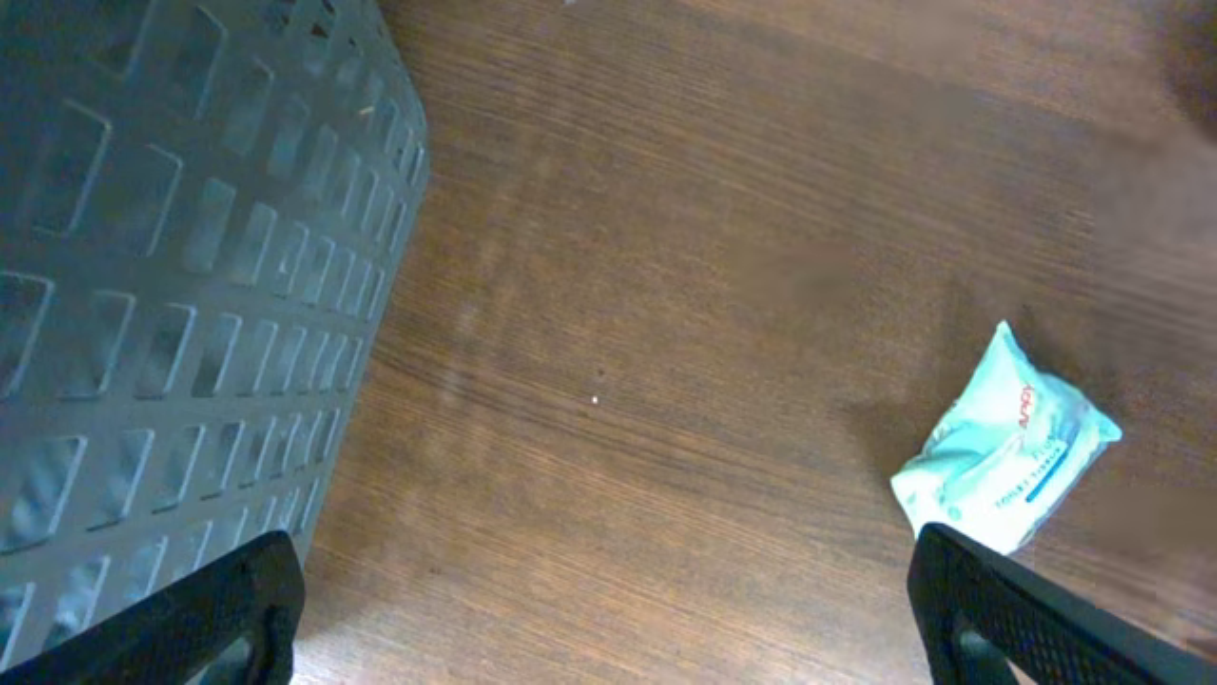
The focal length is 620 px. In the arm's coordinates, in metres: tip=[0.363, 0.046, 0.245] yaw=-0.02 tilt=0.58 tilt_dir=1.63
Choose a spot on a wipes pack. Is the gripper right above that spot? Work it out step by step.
Wipes pack: pixel (1006, 448)
Spot straight below the gripper: (634, 460)
Gap right in the image ~ 0.187 m
Gap up in the image ~ 0.009 m
Image right, in the arm's axes = (cos(yaw), sin(yaw)) = (cos(-0.02), sin(-0.02)) = (1.000, -0.020)
Image up, in the arm's axes = (-sin(yaw), cos(yaw)) = (0.020, 1.000)
Move = gap right * image right + gap up * image up = 0.187 * (1.000, -0.020) + 0.009 * (0.020, 1.000) = (0.187, 0.005) m
Target = tip + move = (0.363, 0.046) + (0.187, 0.005) = (0.550, 0.051) m
Length of the move = sqrt(0.187**2 + 0.005**2) = 0.187 m
Lined up (within 0.02 m)? 0.187 >= 0.02, so no
